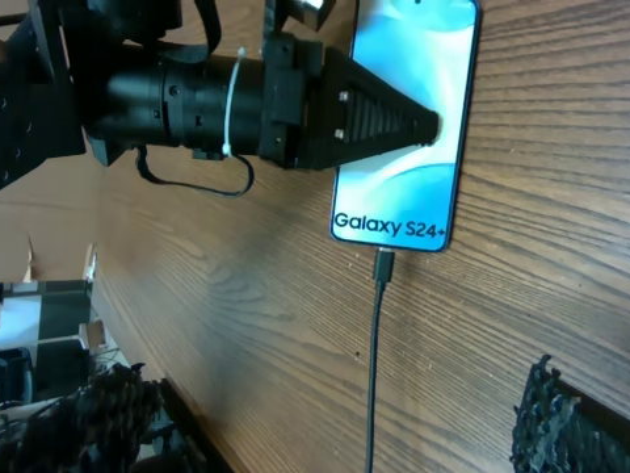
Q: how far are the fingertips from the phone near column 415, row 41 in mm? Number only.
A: 248
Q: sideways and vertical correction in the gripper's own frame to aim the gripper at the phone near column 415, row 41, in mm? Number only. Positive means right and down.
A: [49, -70]
